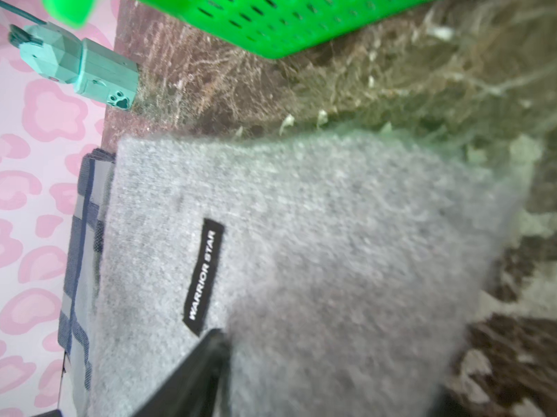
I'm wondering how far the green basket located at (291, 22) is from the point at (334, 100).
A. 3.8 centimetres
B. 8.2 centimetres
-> A
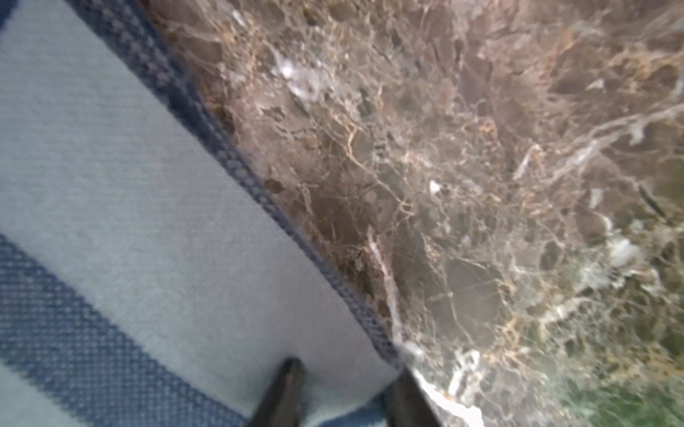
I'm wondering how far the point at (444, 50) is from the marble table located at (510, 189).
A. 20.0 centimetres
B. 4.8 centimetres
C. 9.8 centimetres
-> B
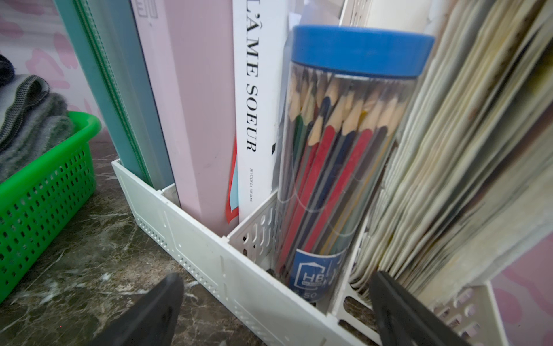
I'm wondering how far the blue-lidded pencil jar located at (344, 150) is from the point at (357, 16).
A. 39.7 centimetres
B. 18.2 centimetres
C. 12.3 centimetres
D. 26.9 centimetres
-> B
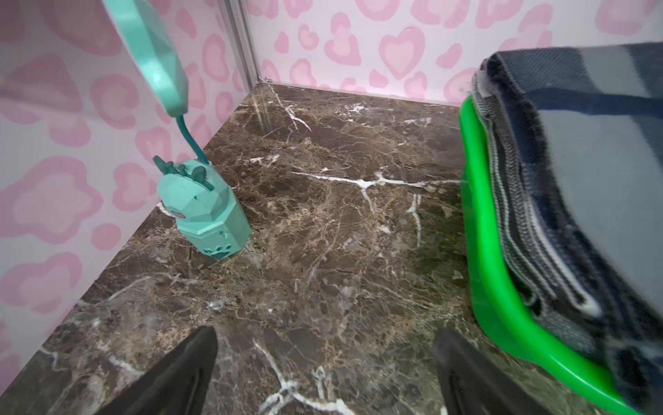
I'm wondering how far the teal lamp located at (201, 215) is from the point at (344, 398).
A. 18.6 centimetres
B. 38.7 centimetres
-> A
